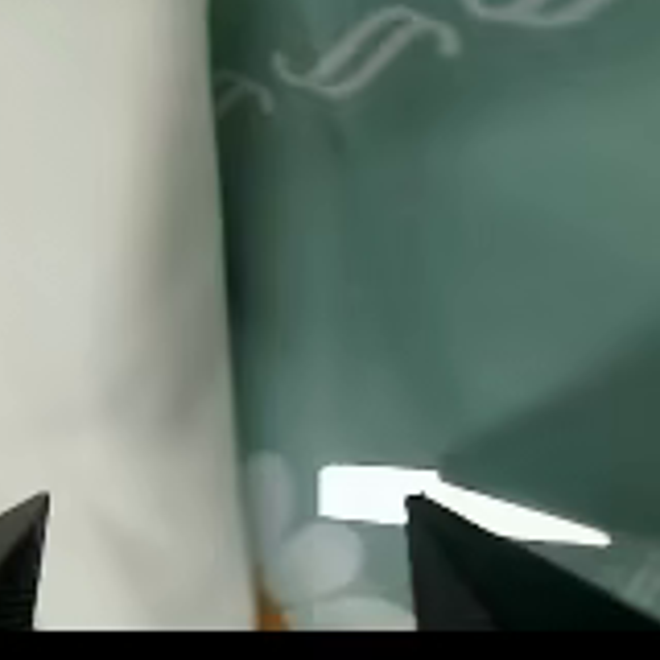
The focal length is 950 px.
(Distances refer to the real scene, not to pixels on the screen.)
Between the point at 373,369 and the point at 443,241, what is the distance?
3.2 cm

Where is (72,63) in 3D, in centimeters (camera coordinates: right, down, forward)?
(-5.0, -5.2, 17.9)

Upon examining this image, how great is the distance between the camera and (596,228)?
0.440ft

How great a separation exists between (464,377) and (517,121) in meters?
0.045

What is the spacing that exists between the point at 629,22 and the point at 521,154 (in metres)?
0.022

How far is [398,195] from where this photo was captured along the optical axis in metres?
0.151

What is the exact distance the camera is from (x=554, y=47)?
12.6 cm

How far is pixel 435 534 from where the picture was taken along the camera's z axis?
17.9cm

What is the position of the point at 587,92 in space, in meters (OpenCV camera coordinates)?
(0.033, -0.030, 0.126)

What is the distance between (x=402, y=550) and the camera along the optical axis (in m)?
0.191

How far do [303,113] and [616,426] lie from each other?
6.8 cm

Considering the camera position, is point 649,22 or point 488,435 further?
point 488,435

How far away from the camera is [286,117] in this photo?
0.512 ft

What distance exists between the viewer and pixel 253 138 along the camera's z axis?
0.163m

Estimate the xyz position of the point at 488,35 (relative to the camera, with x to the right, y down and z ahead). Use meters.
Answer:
(0.021, -0.039, 0.130)

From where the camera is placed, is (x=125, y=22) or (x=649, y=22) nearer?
(x=649, y=22)

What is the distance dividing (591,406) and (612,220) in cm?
3.1

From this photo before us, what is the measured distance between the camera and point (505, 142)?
0.136 m

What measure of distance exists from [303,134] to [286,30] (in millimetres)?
17

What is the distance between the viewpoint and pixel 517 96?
131mm
